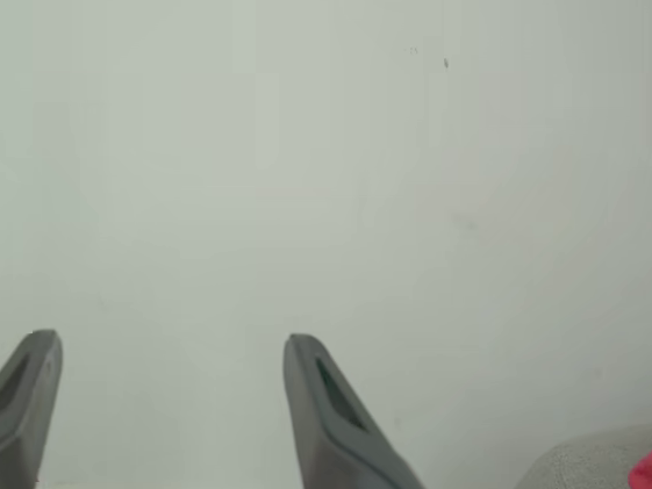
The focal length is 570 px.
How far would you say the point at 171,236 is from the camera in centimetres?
64.7

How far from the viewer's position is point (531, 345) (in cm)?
67.8

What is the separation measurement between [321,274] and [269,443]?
0.24m

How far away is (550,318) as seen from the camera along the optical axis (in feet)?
2.20

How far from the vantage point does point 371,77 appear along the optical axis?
1.982ft

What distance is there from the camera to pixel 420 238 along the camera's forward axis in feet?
2.12

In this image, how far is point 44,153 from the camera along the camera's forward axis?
62.1 centimetres

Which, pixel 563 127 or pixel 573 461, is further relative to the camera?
pixel 563 127

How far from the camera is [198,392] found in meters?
0.70

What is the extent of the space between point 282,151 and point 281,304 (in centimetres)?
17.3

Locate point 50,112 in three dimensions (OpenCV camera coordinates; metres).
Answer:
(-0.305, -0.153, 0.608)

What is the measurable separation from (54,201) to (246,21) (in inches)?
11.54

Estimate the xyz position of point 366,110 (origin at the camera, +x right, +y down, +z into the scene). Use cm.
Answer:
(3.6, -13.1, 61.3)

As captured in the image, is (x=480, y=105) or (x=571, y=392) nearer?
(x=480, y=105)

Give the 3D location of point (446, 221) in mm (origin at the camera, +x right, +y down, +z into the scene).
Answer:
(119, -22, 642)

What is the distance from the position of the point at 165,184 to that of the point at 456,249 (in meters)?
0.32

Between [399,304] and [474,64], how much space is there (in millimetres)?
248

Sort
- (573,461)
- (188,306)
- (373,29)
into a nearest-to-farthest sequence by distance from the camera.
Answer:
(573,461) → (373,29) → (188,306)

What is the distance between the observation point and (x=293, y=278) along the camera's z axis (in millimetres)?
659

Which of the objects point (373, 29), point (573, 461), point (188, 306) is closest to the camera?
point (573, 461)

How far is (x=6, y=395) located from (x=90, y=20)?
1.967 feet

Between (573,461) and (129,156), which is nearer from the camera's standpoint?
(573,461)

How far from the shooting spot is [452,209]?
0.64 metres
